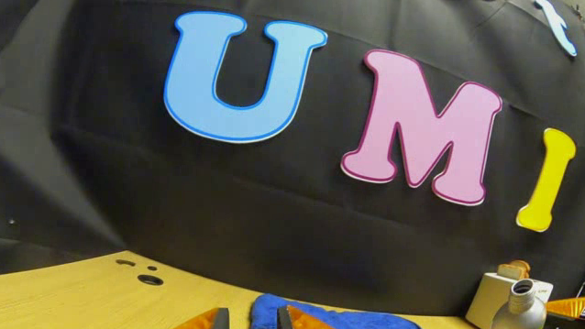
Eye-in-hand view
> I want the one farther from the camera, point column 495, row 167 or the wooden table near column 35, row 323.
Point column 495, row 167 is further away.
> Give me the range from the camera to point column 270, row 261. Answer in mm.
596 millimeters or so.
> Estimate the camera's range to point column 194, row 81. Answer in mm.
Estimated at 587 millimeters.
